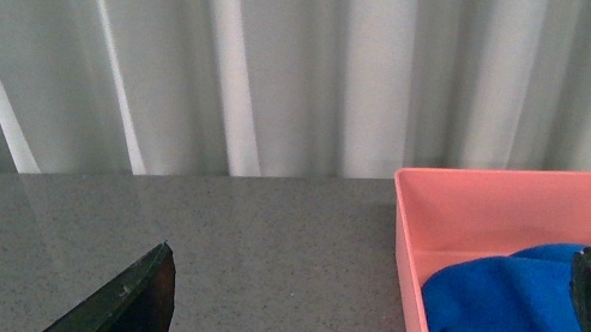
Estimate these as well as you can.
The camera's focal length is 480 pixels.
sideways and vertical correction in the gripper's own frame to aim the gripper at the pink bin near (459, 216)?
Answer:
13.3 centimetres right / 24.1 centimetres down
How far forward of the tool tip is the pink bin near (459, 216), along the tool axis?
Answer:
32.8 centimetres
